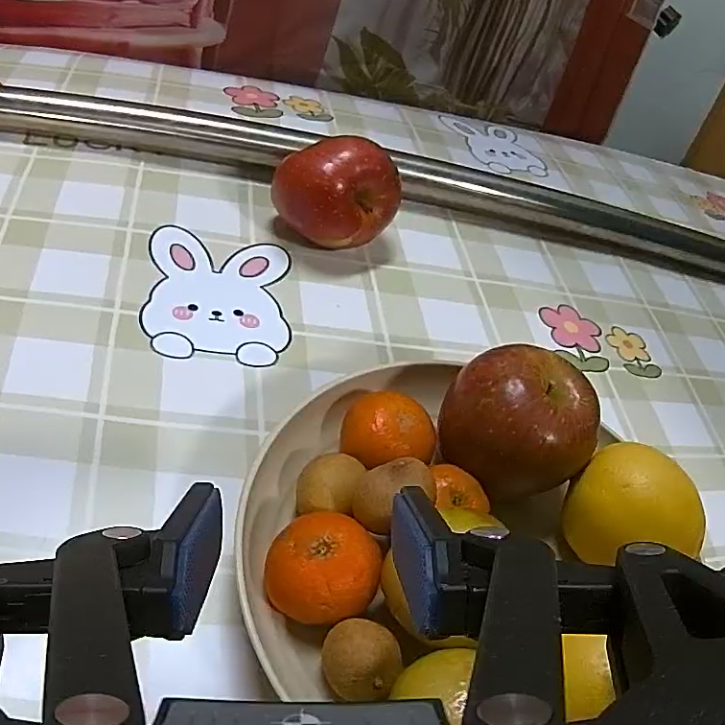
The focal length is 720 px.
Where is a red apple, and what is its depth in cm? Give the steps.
Position in the image: (340, 186)
Endpoints: (284, 220), (395, 166)
Apparent span = √((395 − 284)² + (220 − 166)²) = 123 px
Physical span ≈ 6.3 cm
Distance from the camera = focal length × physical span ÷ apparent span = 720 × 6.3 ÷ 123 = 36.9 cm
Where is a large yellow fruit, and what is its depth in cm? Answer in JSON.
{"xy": [628, 494], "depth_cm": 21.8}
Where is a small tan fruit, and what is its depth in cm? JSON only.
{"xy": [362, 654], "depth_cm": 18.1}
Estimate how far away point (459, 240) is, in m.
0.42
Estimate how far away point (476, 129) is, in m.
0.56
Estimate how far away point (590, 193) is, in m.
0.52
